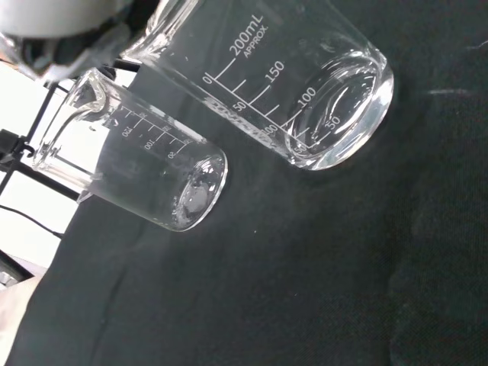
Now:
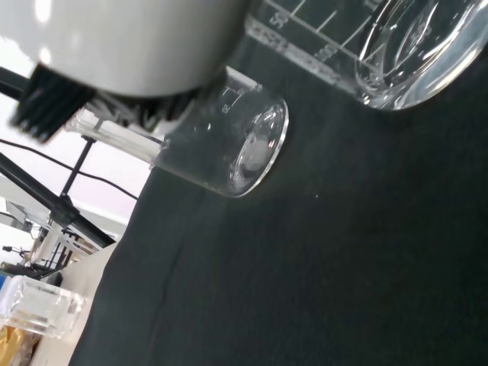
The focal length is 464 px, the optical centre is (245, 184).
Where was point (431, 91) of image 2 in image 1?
[339, 159]
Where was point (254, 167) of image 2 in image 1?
[196, 208]
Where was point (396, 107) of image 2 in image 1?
[314, 168]
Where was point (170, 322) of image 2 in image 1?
[114, 344]
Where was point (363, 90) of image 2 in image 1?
[292, 154]
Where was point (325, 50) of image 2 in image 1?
[269, 128]
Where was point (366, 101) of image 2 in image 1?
[293, 162]
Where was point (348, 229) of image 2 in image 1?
[280, 256]
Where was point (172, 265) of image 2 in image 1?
[113, 293]
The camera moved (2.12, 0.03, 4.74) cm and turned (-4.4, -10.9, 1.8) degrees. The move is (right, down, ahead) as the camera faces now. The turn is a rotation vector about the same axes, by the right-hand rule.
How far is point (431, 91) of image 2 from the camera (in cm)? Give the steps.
Same point in image 1: (339, 159)
Lens distortion: small
With the camera's turn undone = (339, 159) rotated by (4.4, 10.9, -1.8) degrees = (435, 116)
Parallax in y = 116 - 91 = 25 px
Pixels from centre = 116 - 184 = -68 px
Depth = (focal length * move down - pixels from centre * move ahead) / parallax = (464 * 0.03 - (-68) * 4.74) / 25 = (13.92 - (-322.32)) / 25 = 336.24 / 25 = 13.4 cm
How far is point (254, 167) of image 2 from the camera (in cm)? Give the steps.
Same point in image 1: (196, 208)
Lens distortion: small
With the camera's turn undone = (196, 208) rotated by (4.4, 10.9, -1.8) degrees = (285, 172)
Parallax in x = 285 - 254 = 31 px
Pixels from centre = 285 - 245 = 40 px
Depth = (focal length * move right - pixels from centre * move ahead) / parallax = (464 * 2.12 - 40 * 4.74) / 31 = (983.68 - 189.6) / 31 = 794.08 / 31 = 25.6 cm
